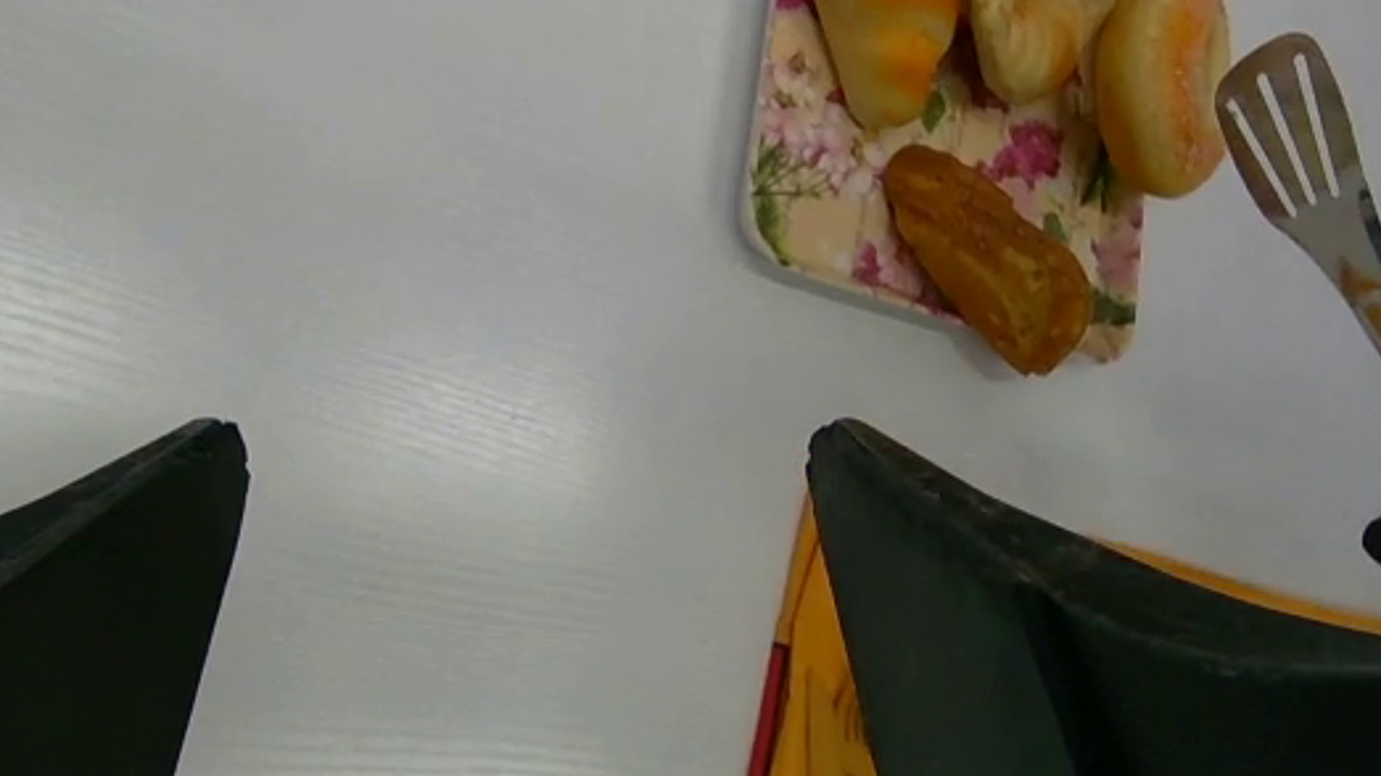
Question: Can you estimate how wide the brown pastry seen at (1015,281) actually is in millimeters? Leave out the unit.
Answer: 40

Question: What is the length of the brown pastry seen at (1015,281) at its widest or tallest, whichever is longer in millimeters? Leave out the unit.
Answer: 100

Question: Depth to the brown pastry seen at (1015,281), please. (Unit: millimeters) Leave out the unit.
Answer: 390

